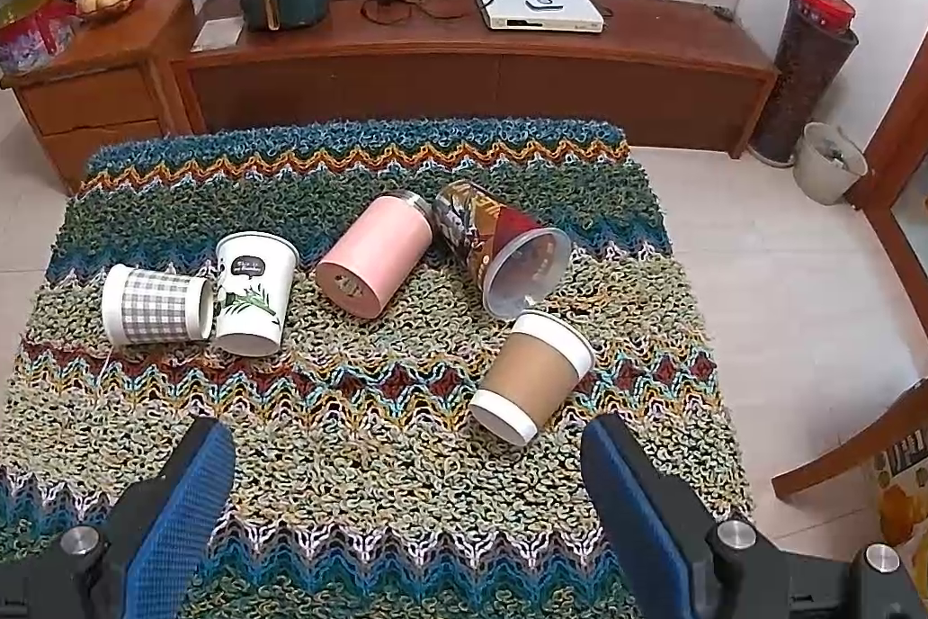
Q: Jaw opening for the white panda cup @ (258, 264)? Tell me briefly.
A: It's about 57 mm across.
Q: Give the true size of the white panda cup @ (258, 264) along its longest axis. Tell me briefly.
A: It comes to about 102 mm.
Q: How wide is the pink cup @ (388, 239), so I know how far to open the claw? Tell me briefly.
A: I'd estimate 63 mm.
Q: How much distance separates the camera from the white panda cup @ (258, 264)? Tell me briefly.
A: Somewhere near 435 mm.
